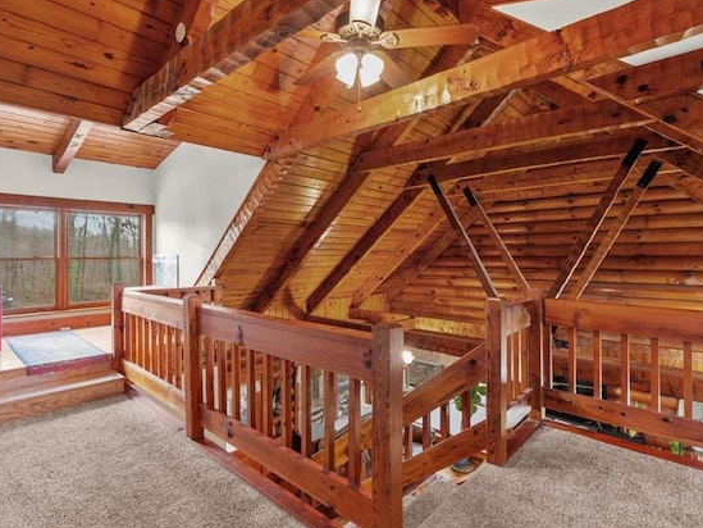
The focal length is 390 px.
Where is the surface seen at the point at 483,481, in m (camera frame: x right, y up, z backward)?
(0.67, -1.10, -1.97)

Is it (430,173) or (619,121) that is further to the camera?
(430,173)

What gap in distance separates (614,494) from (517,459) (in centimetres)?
45

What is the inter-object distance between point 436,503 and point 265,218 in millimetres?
2862

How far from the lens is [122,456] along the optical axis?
2159mm

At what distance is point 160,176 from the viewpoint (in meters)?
5.38

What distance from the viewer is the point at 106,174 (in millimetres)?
5110

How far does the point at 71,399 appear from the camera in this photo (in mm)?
2897

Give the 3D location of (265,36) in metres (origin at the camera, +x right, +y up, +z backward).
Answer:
(-0.36, 0.95, -1.62)

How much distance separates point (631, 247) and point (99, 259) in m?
6.68

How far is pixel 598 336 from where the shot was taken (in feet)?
8.10

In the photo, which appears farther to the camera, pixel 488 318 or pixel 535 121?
pixel 535 121

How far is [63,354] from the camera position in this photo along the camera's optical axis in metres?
3.42

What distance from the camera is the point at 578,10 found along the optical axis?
6.19ft

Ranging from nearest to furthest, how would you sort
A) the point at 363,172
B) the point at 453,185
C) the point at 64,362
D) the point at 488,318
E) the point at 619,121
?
the point at 488,318
the point at 619,121
the point at 64,362
the point at 363,172
the point at 453,185

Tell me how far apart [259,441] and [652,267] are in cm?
472

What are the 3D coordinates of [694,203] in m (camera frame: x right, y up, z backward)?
(3.47, 0.62, -3.93)

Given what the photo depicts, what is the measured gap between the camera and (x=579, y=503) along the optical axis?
1.79 meters

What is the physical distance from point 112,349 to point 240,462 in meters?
2.27

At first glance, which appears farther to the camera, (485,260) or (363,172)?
(485,260)

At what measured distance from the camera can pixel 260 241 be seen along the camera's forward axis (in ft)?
14.0

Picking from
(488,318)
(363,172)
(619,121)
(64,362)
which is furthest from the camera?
(363,172)

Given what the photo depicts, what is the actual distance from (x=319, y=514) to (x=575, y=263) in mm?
3207
